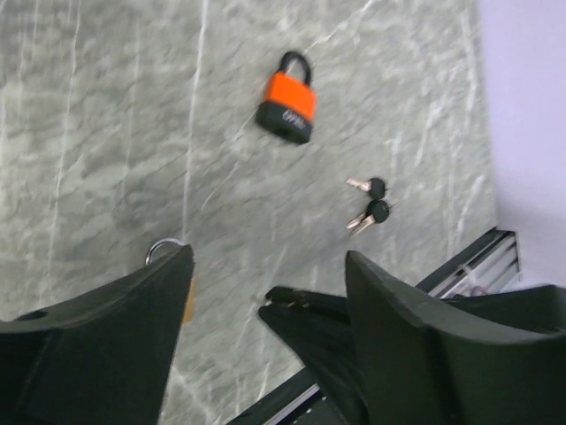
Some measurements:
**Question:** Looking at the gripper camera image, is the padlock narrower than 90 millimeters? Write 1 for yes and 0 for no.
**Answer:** 1

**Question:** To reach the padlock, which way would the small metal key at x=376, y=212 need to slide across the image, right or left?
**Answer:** left

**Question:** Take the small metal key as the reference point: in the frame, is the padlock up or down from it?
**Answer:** up

